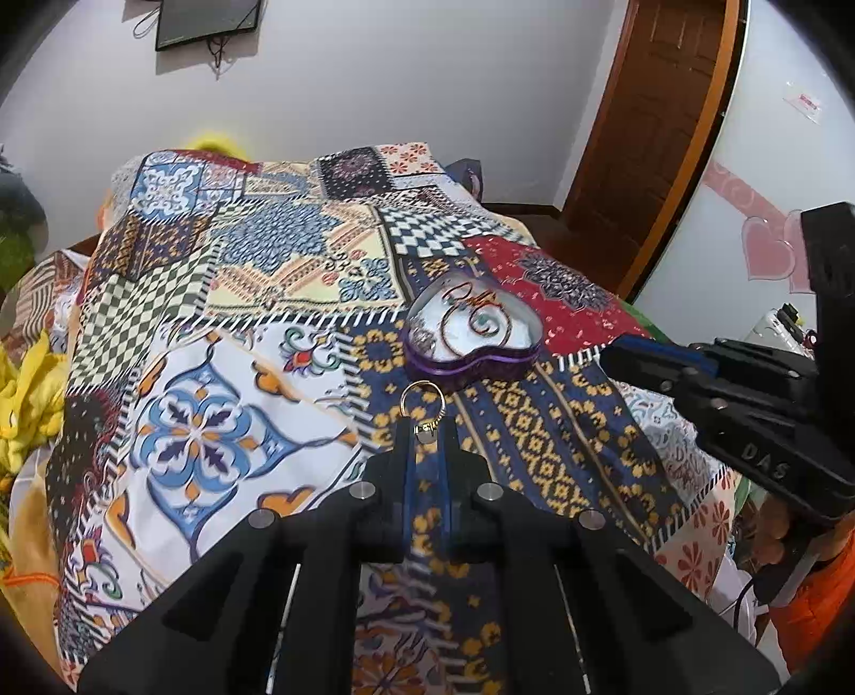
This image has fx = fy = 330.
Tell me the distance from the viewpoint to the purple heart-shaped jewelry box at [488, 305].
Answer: 25.2 cm
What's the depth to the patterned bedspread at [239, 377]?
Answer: 18.2 cm
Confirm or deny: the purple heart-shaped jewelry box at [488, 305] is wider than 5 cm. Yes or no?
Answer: yes
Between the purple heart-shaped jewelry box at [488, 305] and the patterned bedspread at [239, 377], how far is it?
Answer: 18.7 cm
